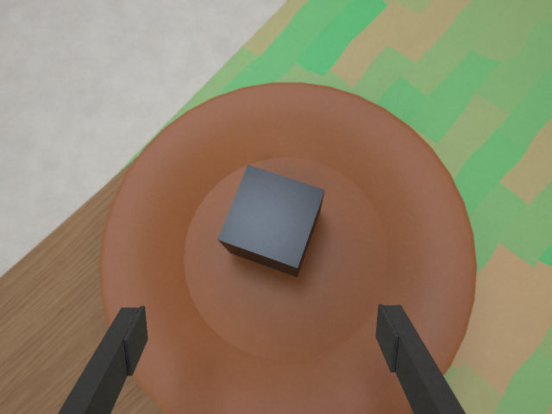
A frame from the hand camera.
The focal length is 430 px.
> Report the depth value at the plate at column 267, row 315. Report lengths in meters.
0.258m
> Which lies at a shorter distance from the camera: the point at column 320, row 392 or the point at column 305, row 32?
The point at column 320, row 392
> The block at column 272, row 220 is how far from the camera? Report lengths in meters.
0.227m
> How far is the point at column 390, row 98 from me, looking through this camera? Report lengths in meters.
0.300m
> The point at column 498, row 67 or the point at column 257, row 342: which one is nearer the camera?
The point at column 257, row 342
> How far away from the viewer does the point at column 402, row 183 sit? Report lengths in meters.
0.268m
